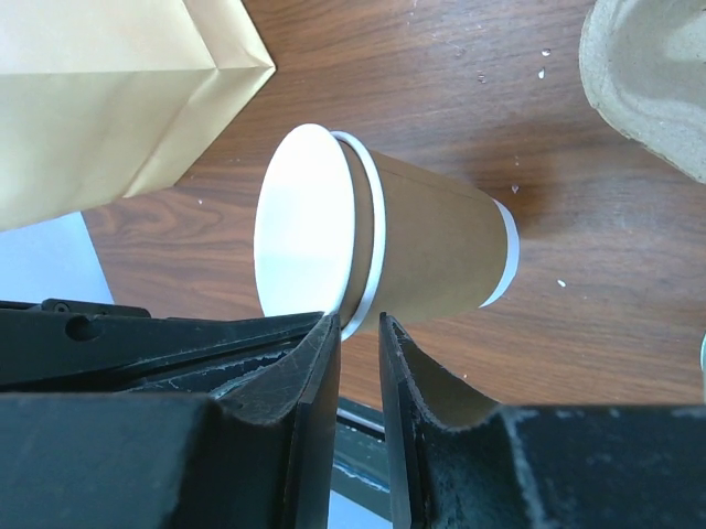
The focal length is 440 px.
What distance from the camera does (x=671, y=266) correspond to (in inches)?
8.98

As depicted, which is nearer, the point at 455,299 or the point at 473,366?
the point at 455,299

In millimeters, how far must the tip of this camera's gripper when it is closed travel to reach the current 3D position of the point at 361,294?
10

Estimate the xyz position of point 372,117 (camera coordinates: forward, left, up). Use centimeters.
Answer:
(29.7, -0.7, 10.5)

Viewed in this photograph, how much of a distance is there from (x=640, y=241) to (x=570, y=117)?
7.7 centimetres

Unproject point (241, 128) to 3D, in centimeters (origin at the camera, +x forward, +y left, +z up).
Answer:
(37.5, 10.5, 12.4)

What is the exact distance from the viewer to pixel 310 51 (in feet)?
1.00

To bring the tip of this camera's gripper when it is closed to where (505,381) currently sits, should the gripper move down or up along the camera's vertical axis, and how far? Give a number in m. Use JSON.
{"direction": "down", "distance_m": 0.063}

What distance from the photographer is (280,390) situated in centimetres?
8.5

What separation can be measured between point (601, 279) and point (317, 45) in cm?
24.1

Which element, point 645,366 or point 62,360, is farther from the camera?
point 645,366

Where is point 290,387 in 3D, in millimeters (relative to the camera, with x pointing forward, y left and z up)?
(87, 14, -23)

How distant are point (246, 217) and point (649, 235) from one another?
32.6cm

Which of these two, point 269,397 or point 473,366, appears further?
point 473,366

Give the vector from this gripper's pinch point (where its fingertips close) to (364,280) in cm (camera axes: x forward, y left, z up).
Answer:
(0.1, -0.2, 1.5)

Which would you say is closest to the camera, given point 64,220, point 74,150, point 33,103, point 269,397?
point 269,397

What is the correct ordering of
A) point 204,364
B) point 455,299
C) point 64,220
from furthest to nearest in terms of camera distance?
1. point 64,220
2. point 455,299
3. point 204,364

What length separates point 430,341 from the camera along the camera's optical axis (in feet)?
1.13

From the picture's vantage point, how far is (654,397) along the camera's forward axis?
0.26 metres

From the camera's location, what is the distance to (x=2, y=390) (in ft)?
0.36

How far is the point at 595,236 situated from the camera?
9.63 inches

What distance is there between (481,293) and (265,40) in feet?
0.83

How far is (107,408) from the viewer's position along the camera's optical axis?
34 mm

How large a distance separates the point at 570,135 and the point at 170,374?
0.735ft

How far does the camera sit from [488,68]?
0.795 ft

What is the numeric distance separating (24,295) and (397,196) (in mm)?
688

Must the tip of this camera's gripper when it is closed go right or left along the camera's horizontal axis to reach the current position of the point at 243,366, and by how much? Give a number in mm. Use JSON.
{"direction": "left", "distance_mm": 38}
